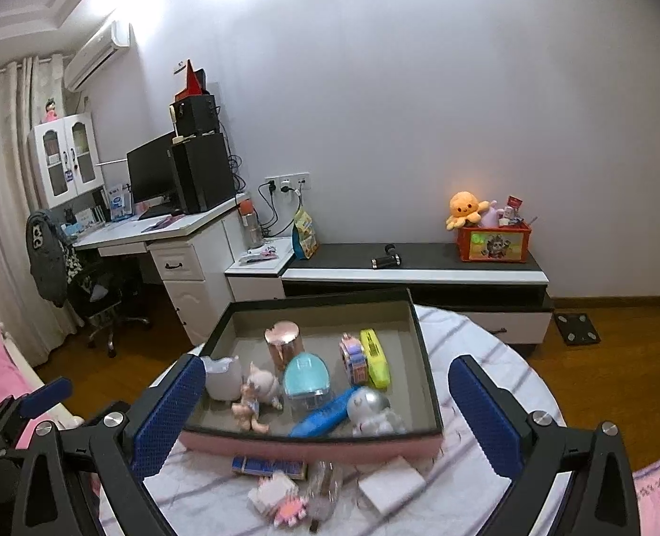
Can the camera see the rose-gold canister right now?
Yep.
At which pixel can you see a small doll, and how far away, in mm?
x=255, y=400, 299 millimetres
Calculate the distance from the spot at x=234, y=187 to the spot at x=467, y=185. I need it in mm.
1202 millimetres.
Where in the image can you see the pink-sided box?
x=312, y=445
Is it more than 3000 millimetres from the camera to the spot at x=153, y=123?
Nope.
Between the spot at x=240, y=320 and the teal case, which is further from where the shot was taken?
The spot at x=240, y=320.
